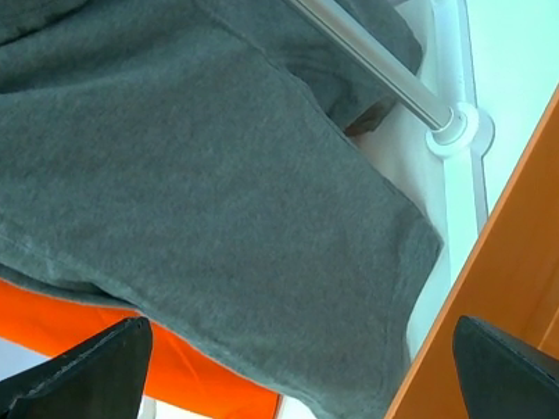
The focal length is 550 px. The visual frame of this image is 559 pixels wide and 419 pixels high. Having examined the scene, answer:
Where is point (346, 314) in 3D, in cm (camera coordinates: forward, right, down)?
(42.5, 5.3, 8.3)

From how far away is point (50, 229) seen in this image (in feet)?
0.932

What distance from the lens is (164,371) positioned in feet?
1.599

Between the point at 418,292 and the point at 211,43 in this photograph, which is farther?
the point at 418,292

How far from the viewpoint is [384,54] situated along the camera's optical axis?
432 millimetres

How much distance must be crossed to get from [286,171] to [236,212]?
65mm

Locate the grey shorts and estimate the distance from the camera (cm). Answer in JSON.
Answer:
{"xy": [162, 181], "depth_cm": 34.9}

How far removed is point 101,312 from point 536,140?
0.345 meters

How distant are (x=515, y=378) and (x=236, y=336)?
257 mm

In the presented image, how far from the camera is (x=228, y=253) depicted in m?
0.362

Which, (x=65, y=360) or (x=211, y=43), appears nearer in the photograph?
(x=65, y=360)

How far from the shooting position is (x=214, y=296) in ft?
1.104

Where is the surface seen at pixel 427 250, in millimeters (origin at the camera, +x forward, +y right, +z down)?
(482, 134, 37)

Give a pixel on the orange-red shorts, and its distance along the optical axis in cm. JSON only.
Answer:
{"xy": [24, 319], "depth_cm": 41.9}

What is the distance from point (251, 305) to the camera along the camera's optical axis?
358mm

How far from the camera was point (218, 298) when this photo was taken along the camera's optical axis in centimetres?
33.7

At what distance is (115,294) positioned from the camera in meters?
0.305

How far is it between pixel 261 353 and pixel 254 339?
0.52 inches
